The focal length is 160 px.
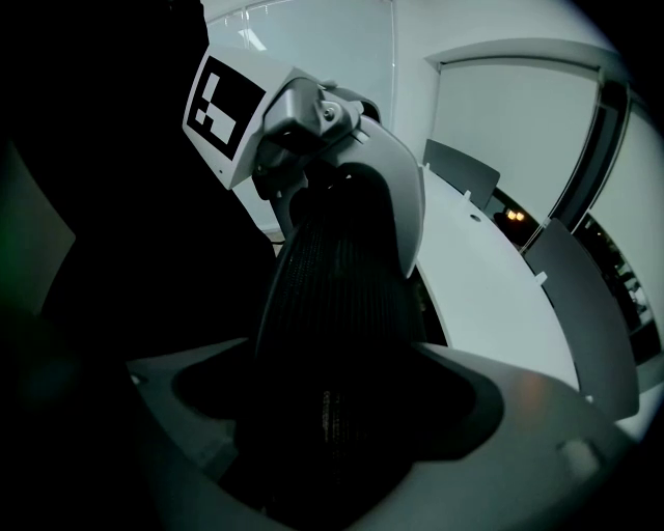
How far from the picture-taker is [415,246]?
0.095 metres

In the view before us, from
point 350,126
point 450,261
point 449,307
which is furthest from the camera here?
point 450,261

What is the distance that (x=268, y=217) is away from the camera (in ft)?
5.712

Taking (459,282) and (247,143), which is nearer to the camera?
(247,143)

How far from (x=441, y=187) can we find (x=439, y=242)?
636mm

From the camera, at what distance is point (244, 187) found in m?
1.398

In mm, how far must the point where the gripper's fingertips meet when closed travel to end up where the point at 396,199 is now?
104

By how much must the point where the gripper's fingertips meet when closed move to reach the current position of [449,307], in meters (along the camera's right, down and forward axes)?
(0.358, 0.076, 0.289)

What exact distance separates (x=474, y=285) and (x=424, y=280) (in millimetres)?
189

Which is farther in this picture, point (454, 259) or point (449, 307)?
point (454, 259)

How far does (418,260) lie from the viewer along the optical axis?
1.699ft

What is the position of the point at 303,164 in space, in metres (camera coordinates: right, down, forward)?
(-0.020, -0.068, 0.094)

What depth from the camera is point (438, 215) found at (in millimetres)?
681

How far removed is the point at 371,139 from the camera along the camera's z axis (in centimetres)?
7.2

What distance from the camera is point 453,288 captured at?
0.430 m

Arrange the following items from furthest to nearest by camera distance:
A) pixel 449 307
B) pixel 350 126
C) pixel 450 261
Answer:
1. pixel 450 261
2. pixel 449 307
3. pixel 350 126

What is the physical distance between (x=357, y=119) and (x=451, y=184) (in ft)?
4.238

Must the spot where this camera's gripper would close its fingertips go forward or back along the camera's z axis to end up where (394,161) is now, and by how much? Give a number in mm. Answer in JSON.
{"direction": "back", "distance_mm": 33}

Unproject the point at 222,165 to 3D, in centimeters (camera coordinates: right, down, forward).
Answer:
(-7.6, -6.9, 8.4)

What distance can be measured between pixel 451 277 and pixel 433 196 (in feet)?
1.982

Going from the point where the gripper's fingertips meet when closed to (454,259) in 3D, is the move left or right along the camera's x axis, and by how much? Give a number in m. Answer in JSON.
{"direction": "right", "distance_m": 0.468}

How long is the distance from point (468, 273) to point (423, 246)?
0.195m

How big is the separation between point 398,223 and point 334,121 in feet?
0.226

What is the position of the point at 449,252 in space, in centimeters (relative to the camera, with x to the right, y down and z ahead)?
(45.7, -4.7, 52.6)

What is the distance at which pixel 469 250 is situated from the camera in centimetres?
52.3

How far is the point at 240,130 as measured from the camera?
64 millimetres
